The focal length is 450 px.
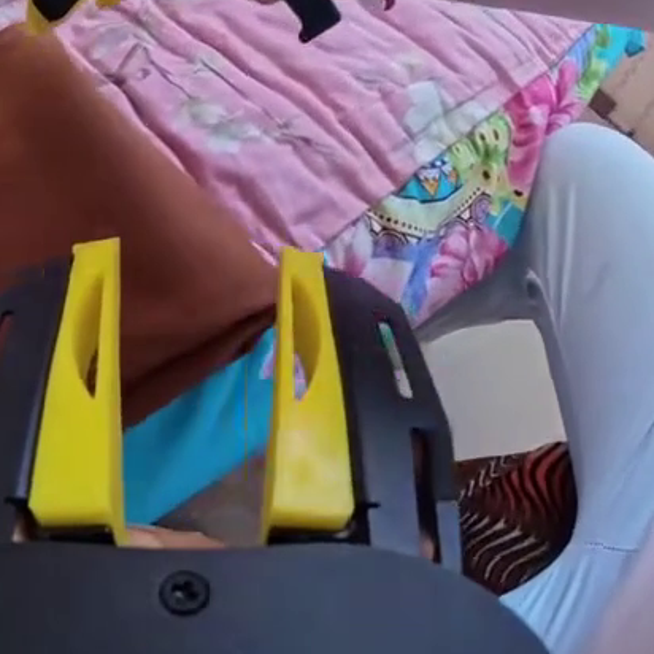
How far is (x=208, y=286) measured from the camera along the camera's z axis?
0.736 feet

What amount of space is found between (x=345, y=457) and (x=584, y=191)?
430 mm

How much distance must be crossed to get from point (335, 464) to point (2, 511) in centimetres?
5.5

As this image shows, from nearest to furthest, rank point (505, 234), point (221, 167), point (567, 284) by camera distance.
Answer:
point (221, 167) < point (567, 284) < point (505, 234)

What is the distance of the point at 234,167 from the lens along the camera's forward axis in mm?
299

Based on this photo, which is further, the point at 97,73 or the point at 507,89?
the point at 507,89

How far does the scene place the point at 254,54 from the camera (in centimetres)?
34.8

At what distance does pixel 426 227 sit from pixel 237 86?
0.20 metres

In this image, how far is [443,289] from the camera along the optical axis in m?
0.42

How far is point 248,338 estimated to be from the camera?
24.5cm

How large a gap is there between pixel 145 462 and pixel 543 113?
0.52 m

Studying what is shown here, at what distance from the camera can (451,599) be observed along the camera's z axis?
58 mm

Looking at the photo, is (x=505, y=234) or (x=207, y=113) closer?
(x=207, y=113)

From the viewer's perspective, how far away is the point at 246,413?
0.988 ft

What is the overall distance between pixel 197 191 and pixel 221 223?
2.6 centimetres

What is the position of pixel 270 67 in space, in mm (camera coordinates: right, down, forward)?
(-40, -223, 344)

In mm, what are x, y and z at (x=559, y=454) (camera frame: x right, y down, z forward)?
(197, 110, 356)

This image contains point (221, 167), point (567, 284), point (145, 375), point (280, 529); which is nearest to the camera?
point (280, 529)

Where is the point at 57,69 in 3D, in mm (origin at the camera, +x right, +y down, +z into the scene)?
(-173, -169, 225)

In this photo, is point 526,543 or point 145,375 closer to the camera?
point 145,375

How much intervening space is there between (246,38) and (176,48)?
0.220 feet

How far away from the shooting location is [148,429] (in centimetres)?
25.8

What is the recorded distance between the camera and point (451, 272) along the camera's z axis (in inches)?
16.55
